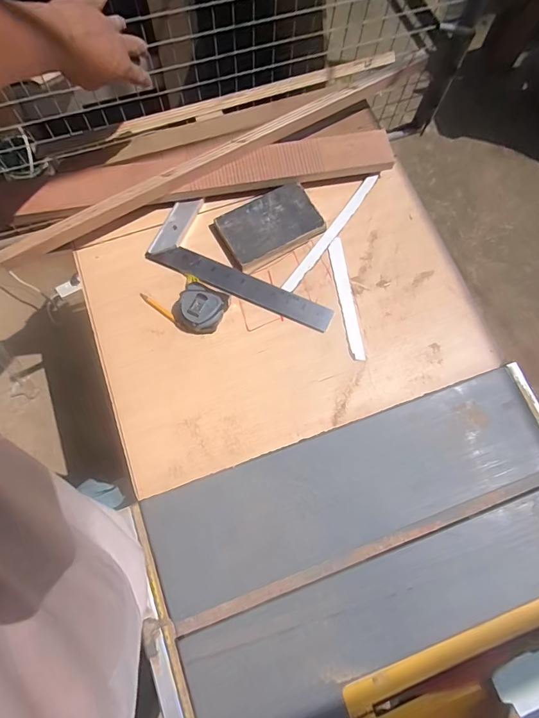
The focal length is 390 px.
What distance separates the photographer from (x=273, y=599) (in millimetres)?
493

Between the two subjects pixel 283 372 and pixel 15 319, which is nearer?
pixel 283 372

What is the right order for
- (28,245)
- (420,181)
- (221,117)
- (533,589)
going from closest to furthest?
(533,589), (28,245), (221,117), (420,181)

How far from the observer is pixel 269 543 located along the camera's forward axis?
0.513m

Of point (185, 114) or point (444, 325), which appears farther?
point (185, 114)

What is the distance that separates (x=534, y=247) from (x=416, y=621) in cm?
167.2

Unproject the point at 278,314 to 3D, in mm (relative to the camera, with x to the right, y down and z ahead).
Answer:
(13, -68, 589)

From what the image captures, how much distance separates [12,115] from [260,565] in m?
1.233

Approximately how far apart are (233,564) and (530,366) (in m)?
1.456

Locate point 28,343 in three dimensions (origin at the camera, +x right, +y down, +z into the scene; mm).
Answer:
(-883, -58, 1422)

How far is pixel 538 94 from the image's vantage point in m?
1.869

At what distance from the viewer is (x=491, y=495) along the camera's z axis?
0.534 m

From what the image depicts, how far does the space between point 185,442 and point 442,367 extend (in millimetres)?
388

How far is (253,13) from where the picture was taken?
0.965 m

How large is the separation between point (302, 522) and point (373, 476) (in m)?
0.114

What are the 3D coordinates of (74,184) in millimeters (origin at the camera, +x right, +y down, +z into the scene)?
(-309, -277, 616)

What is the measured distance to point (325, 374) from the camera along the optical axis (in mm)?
569

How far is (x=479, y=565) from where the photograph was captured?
0.502 m

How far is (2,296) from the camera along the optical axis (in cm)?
144.7

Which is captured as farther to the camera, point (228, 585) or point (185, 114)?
point (185, 114)

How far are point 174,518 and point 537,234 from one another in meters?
1.845

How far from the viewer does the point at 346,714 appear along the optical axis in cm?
45.9

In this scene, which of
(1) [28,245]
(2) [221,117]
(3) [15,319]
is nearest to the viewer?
(1) [28,245]
